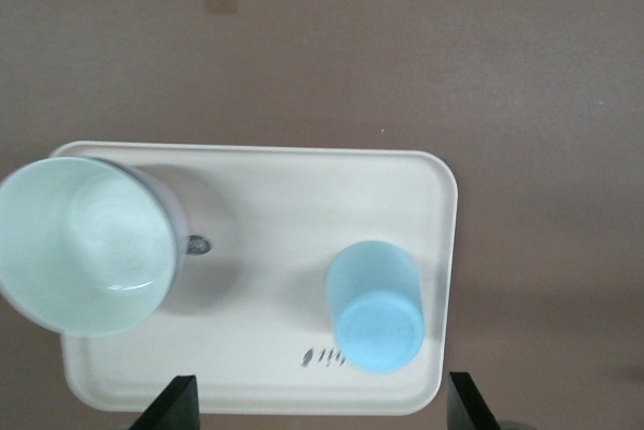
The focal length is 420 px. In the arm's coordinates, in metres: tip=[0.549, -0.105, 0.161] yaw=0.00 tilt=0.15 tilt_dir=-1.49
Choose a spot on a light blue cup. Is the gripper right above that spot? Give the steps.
Light blue cup: pixel (373, 287)
Where the gripper would land: (335, 249)
Error right in the picture: about 0.026 m
Error up in the picture: about -0.004 m
Picture right, in the arm's axes = (cos(yaw), sin(yaw)) = (cos(0.00), sin(0.00)) = (1.000, 0.000)
Picture up, in the arm's axes = (-sin(yaw), cos(yaw)) = (0.000, 1.000)
Move = error right * picture right + error up * picture up = 0.026 * (1.000, 0.000) + (-0.004) * (0.000, 1.000) = (0.026, -0.004) m
New position = tip + move = (0.549, -0.105) + (0.026, -0.004) = (0.575, -0.109) m
Distance to move = sqrt(0.026^2 + (-0.004)^2) = 0.026 m
Lined up (within 0.02 m)? 0.026 >= 0.02, so no
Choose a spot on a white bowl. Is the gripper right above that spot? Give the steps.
White bowl: pixel (93, 236)
Where the gripper would land: (335, 249)
Error right in the picture: about -0.177 m
Error up in the picture: about 0.019 m
Picture right, in the arm's axes = (cos(yaw), sin(yaw)) = (cos(0.00), sin(0.00)) = (1.000, 0.000)
Picture up, in the arm's axes = (-sin(yaw), cos(yaw)) = (0.000, 1.000)
Move = error right * picture right + error up * picture up = -0.177 * (1.000, 0.000) + 0.019 * (0.000, 1.000) = (-0.177, 0.019) m
New position = tip + move = (0.549, -0.105) + (-0.177, 0.019) = (0.372, -0.086) m
Distance to move = sqrt((-0.177)^2 + 0.019^2) = 0.178 m
Lined up (within 0.02 m)? 0.178 >= 0.02, so no
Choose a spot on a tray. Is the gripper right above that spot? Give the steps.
Tray: pixel (243, 321)
Where the gripper would land: (335, 249)
Error right in the picture: about -0.077 m
Error up in the picture: about -0.059 m
Picture right, in the arm's axes = (cos(yaw), sin(yaw)) = (cos(0.00), sin(0.00)) = (1.000, 0.000)
Picture up, in the arm's axes = (-sin(yaw), cos(yaw)) = (0.000, 1.000)
Move = error right * picture right + error up * picture up = -0.077 * (1.000, 0.000) + (-0.059) * (0.000, 1.000) = (-0.077, -0.059) m
New position = tip + move = (0.549, -0.105) + (-0.077, -0.059) = (0.472, -0.164) m
Distance to move = sqrt((-0.077)^2 + (-0.059)^2) = 0.097 m
Lined up (within 0.02 m)? 0.097 >= 0.02, so no
